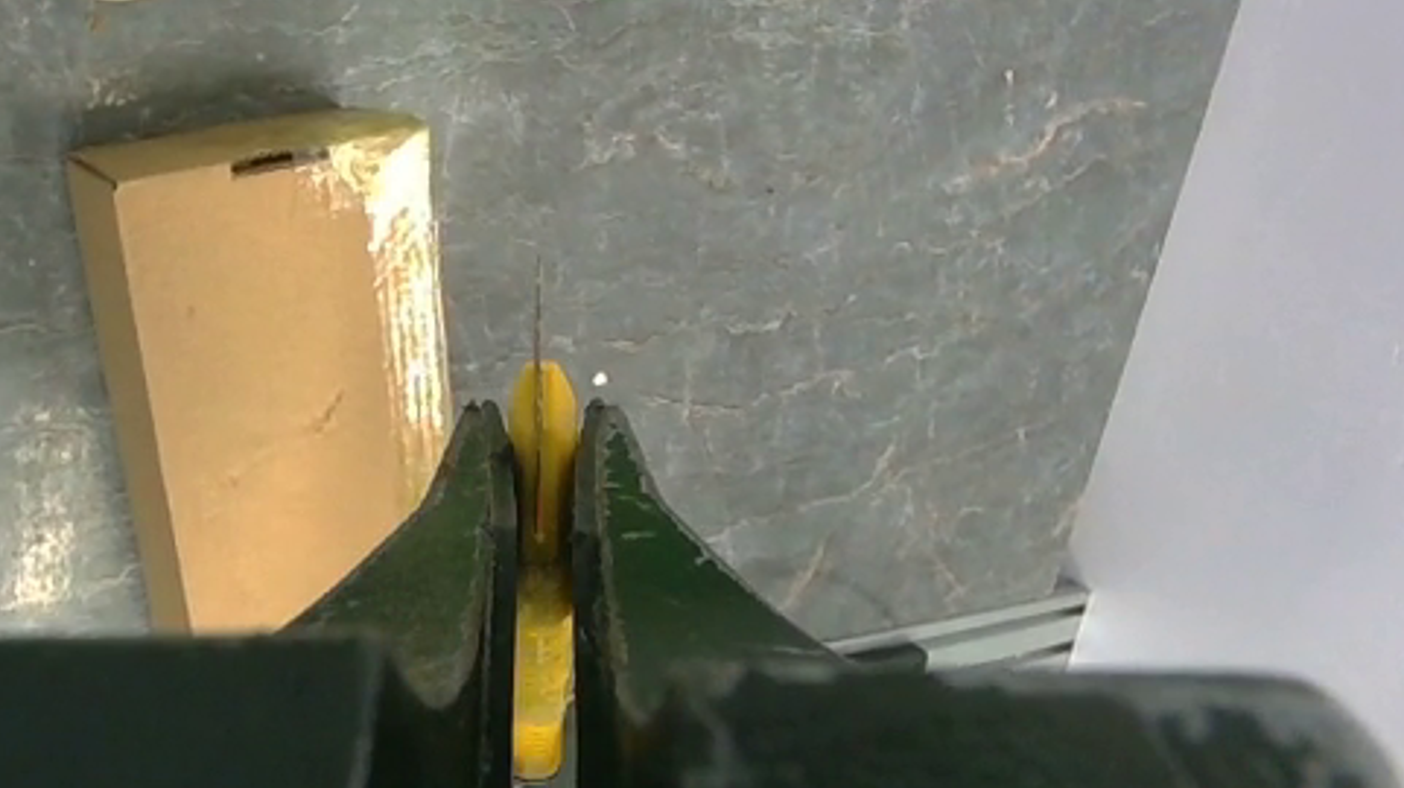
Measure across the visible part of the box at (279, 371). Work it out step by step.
Actual span: about 10.0 cm
Edges: (111, 397), (446, 346)
Span in pixels = sqrt((446 - 111)^2 + (397 - 346)^2) = 339 px
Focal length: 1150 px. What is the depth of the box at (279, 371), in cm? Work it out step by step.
Depth = focal length * actual span / span in pixels = 1150 * 10.0 / 339 = 33.9 cm
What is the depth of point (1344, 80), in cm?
71.0
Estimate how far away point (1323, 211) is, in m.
0.71
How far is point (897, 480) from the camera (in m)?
0.64
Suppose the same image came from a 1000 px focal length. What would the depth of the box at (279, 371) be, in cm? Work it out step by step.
Depth = focal length * actual span / span in pixels = 1000 * 10.0 / 339 = 29.5 cm
